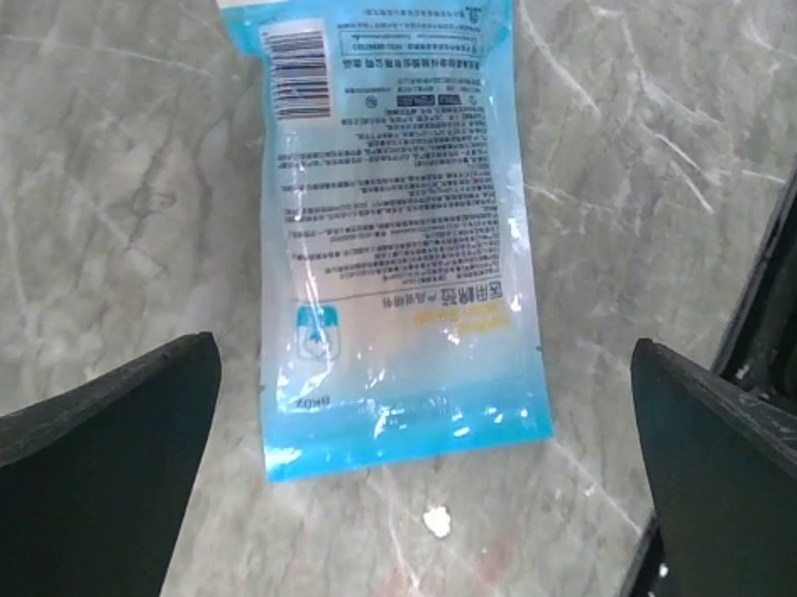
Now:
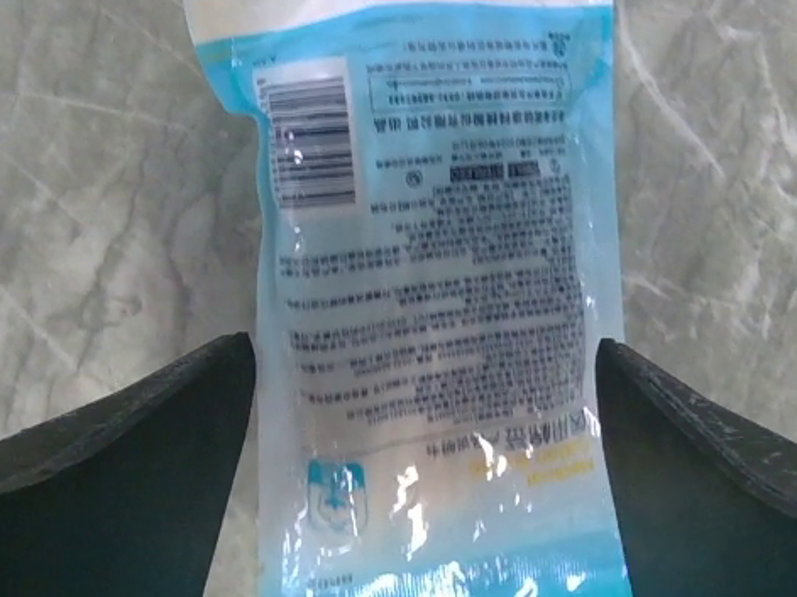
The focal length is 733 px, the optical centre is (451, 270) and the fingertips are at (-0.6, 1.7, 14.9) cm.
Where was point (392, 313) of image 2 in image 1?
[356, 198]
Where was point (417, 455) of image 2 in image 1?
[375, 306]
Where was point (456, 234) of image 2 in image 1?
[401, 143]
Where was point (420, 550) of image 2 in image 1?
[380, 381]
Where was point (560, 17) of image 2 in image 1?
out of view
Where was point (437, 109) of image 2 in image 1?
[387, 54]
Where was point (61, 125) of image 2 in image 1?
[121, 69]
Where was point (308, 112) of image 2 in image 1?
[298, 53]
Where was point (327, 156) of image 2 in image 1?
[310, 83]
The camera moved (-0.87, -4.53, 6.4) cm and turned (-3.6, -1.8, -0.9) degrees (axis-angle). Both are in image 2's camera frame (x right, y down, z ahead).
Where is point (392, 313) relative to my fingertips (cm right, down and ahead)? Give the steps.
Match in image 1: (356, 198)
Lens distortion: small
With the camera's turn undone = (356, 198) rotated by (3.6, 1.8, 0.9) degrees = (380, 150)
Shift in y = 150 - 313 = -163 px
Pixels from centre = 150 - 270 = -120 px
Depth = (focal length * move down - pixels from centre * move ahead) / shift = (733 * (-4.53) - (-120) * 6.4) / (-163) = (-3320.49 - (-768)) / (-163) = -2552.49 / (-163) = 15.7 cm
Right of the camera = (x - centre x) * depth / focal length = (392 - 451) * 15.7 / 733 = -1.3 cm
Down from the camera = (y - centre y) * depth / focal length = (313 - 270) * 15.7 / 733 = 0.9 cm
Offset = (right, down, depth) - fingertips = (-1.3, 0.9, 15.7) - (-0.6, 1.7, 14.9) = (-0.7, -0.8, 0.8) cm
Would the fingertips close on that exact spot? maybe
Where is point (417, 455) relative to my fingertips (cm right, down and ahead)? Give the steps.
Match in image 1: (375, 306)
Lens distortion: small
With the camera's turn undone = (375, 306) rotated by (3.6, 1.8, 0.9) degrees = (398, 259)
Shift in y = 259 - 455 = -196 px
Pixels from centre = 259 - 270 = -11 px
Depth = (focal length * move down - pixels from centre * move ahead) / shift = (733 * (-4.53) - (-11) * 6.4) / (-196) = (-3320.49 - (-70.4)) / (-196) = -3250.09 / (-196) = 16.6 cm
Right of the camera = (x - centre x) * depth / focal length = (417 - 451) * 16.6 / 733 = -0.8 cm
Down from the camera = (y - centre y) * depth / focal length = (455 - 270) * 16.6 / 733 = 4.2 cm
Offset = (right, down, depth) - fingertips = (-0.8, 4.2, 16.6) - (-0.6, 1.7, 14.9) = (-0.2, 2.5, 1.7) cm
Would the fingertips close on that exact spot? no
